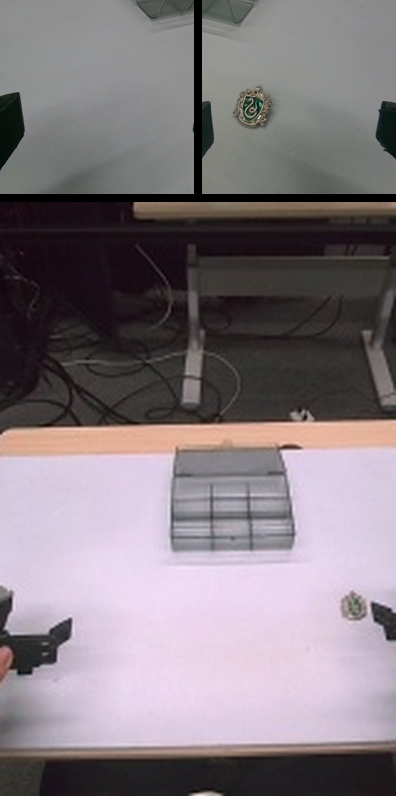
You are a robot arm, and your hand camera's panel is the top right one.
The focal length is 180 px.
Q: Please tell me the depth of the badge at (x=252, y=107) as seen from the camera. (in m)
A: around 0.163 meters
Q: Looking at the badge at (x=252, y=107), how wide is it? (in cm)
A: around 3.3 centimeters
